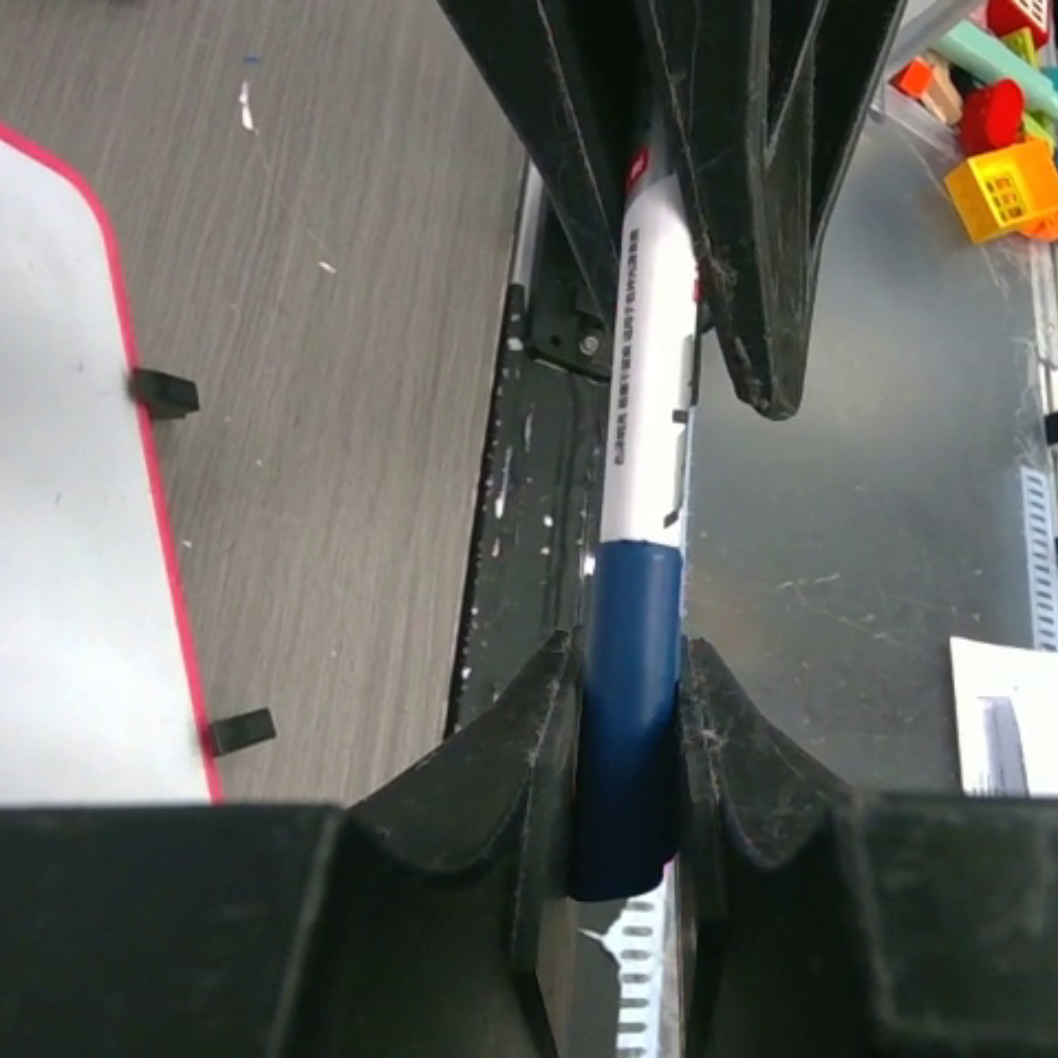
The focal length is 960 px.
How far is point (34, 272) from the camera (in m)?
0.331
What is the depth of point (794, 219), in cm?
13.2
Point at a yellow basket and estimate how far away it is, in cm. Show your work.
Position in the image: (1003, 190)
Edge pixels: (993, 154), (1021, 227)
Size in pixels = sqrt((1021 - 993)**2 + (227 - 154)**2) = 78 px
Actual size ~ 6.9 cm
Depth = focal length * actual size / size in pixels = 960 * 6.9 / 78 = 84.9 cm
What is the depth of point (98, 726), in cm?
30.5
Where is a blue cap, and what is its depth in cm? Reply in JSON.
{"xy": [627, 660], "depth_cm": 11.3}
